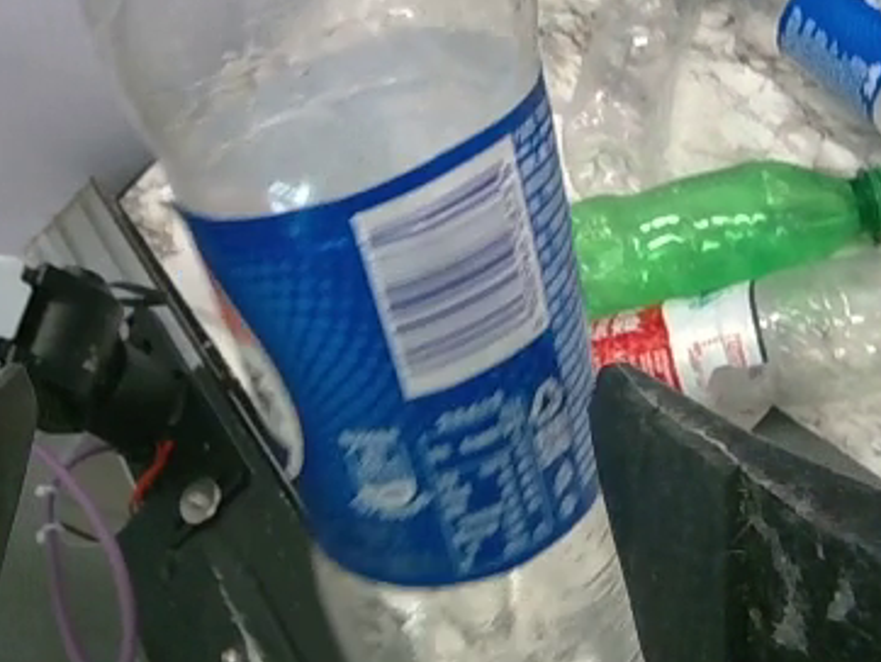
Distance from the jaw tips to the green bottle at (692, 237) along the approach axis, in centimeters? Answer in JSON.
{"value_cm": 20.5}
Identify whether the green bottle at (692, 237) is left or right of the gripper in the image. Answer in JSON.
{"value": "right"}
